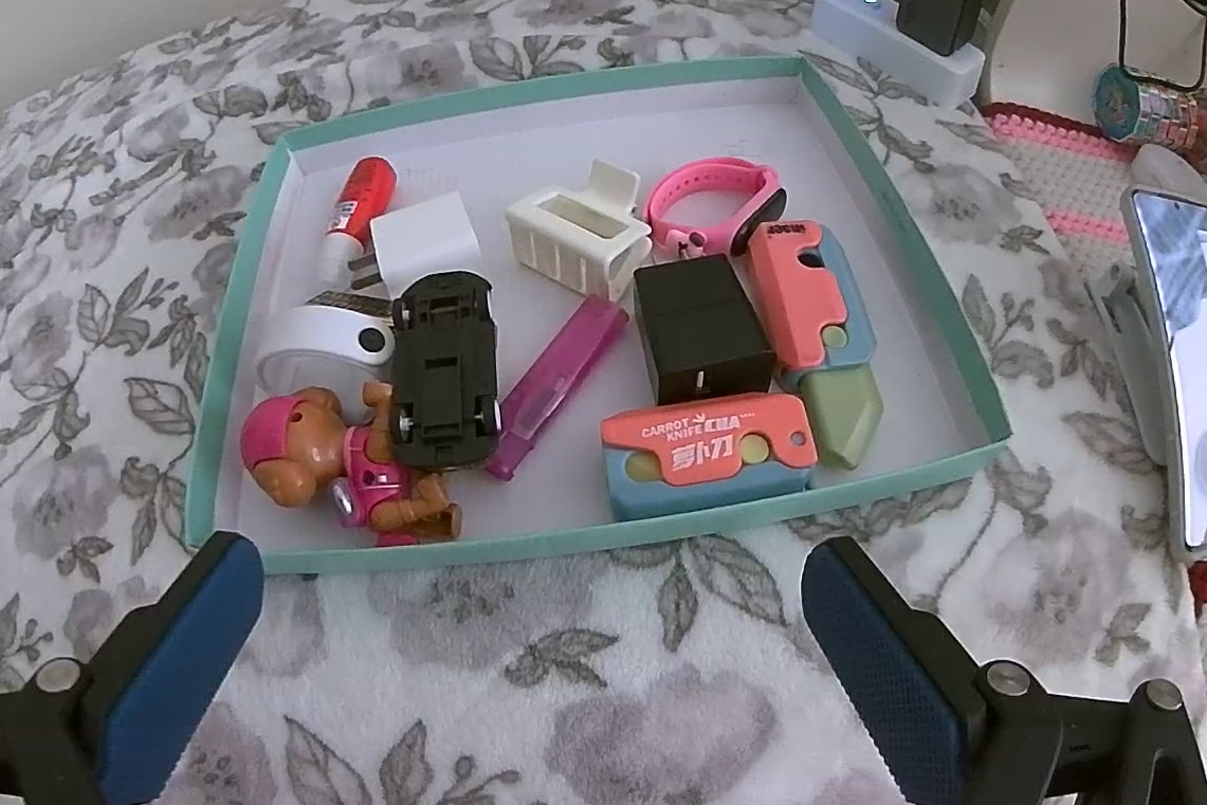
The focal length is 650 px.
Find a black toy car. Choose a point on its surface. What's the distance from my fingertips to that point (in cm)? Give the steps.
Where the fingertips would meet: at (532, 526), depth ≈ 12.9 cm
Black toy car: at (447, 424), depth ≈ 19.7 cm
Forward = object depth - fingertip depth = 19.7 - 12.9 = 6.8 cm
Right of the fingertips ≈ -2.5 cm
Down from the fingertips ≈ -1.3 cm
Straight-line distance = sqrt(forward^2 + right^2 + down^2) = sqrt(6.8^2 + (-2.5)^2 + (-1.3)^2) = 7.4 cm
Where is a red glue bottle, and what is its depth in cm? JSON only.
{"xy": [370, 185], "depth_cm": 29.8}
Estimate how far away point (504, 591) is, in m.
0.207
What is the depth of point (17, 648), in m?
0.207
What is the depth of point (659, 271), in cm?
23.5
